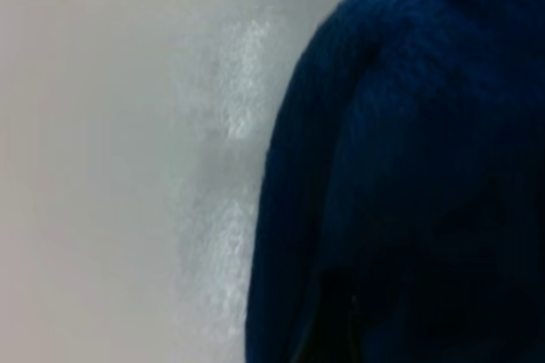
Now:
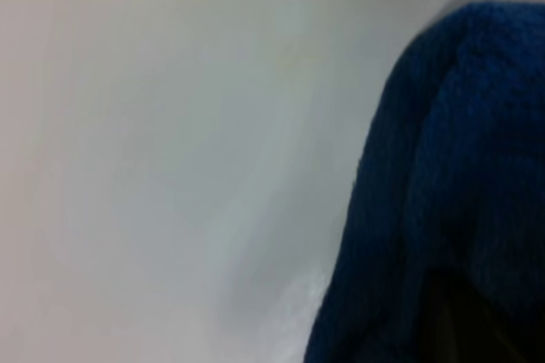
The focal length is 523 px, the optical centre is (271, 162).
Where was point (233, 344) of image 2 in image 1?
out of view
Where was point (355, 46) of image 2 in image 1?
out of view
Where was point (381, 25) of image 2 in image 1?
out of view
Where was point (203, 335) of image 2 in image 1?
out of view
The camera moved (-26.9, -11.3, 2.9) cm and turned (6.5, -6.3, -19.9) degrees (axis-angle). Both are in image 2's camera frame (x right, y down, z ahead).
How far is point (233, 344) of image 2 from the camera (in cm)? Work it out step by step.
In image 1: out of view, so can't triangulate
Depth ≈ 14.6 cm
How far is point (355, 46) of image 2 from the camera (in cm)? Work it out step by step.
In image 1: out of view, so can't triangulate
Depth ≈ 12.6 cm
